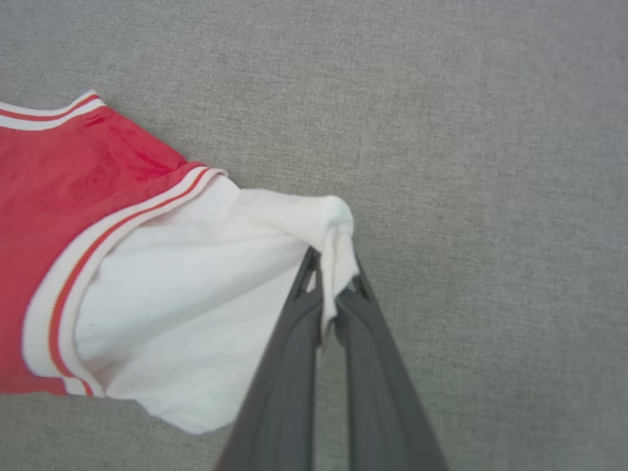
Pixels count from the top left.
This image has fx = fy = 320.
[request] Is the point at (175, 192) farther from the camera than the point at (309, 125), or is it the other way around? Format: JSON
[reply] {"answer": "point at (309, 125)"}
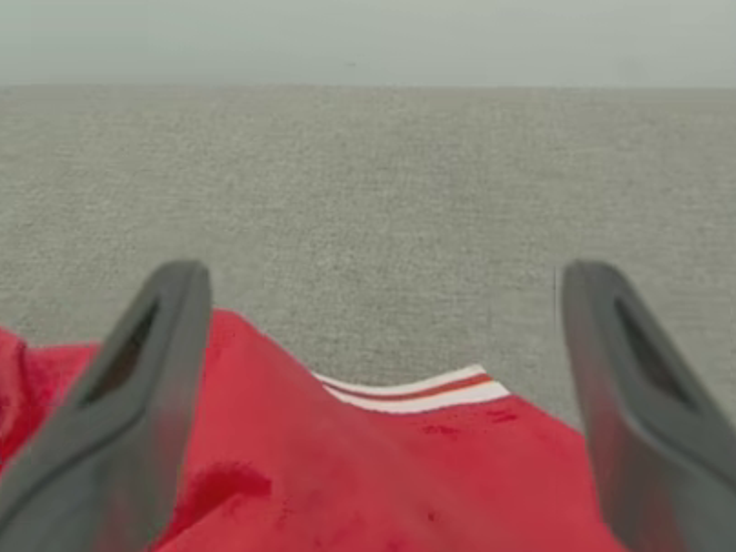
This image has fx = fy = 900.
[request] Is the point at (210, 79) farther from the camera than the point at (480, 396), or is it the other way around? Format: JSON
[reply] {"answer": "point at (210, 79)"}
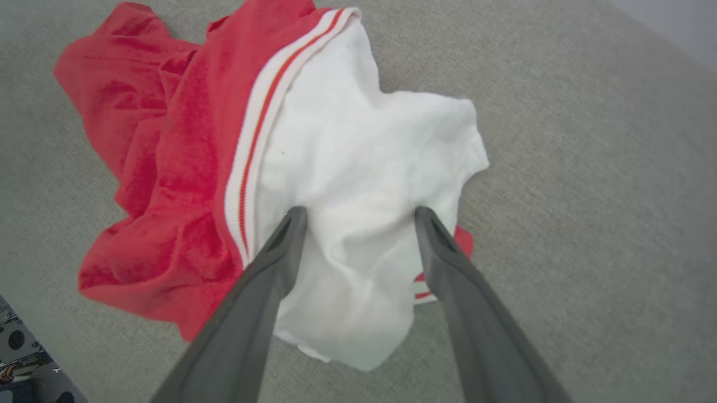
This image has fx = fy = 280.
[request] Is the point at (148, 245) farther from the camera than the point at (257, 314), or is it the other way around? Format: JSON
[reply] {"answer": "point at (148, 245)"}
